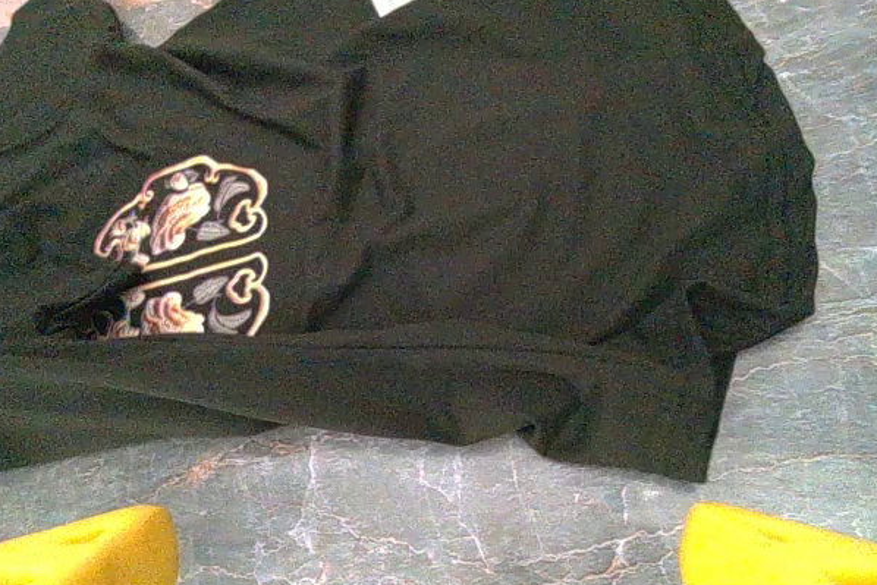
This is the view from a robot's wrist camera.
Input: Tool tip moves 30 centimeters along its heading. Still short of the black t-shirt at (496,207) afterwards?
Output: no
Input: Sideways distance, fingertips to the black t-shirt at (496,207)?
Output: 3.4 centimeters to the right
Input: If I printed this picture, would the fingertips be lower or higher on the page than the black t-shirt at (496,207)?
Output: lower
